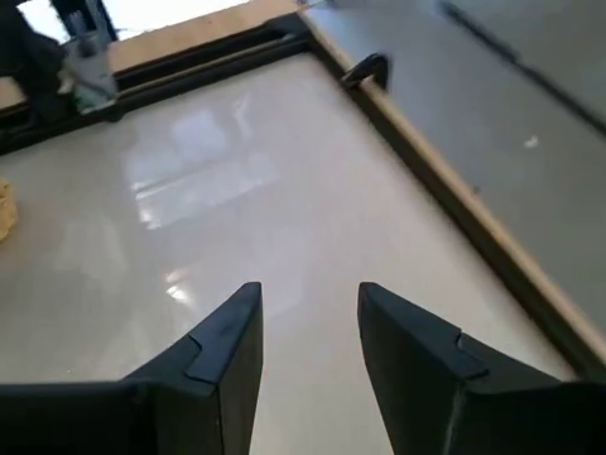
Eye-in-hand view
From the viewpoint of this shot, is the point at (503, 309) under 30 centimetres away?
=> no
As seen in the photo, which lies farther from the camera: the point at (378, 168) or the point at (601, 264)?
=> the point at (601, 264)
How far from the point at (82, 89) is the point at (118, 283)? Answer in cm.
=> around 28.6 centimetres
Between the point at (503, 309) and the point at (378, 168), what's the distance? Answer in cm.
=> around 20.1 centimetres
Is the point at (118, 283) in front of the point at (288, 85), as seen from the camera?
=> yes
